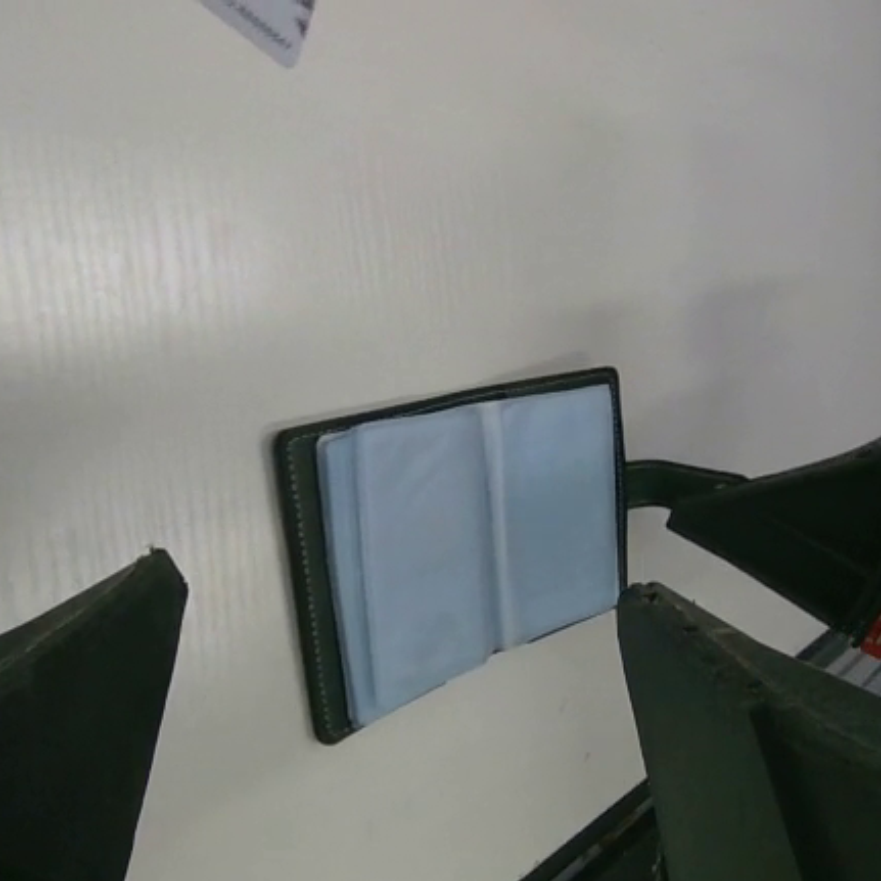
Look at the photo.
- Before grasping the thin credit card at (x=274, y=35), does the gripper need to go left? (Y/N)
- Y
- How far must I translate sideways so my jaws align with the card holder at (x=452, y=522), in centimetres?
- 1.3 centimetres right.
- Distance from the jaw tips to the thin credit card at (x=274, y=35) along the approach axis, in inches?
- Approx. 6.4 inches.
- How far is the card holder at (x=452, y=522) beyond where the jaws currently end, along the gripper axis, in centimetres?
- 9.3 centimetres more.
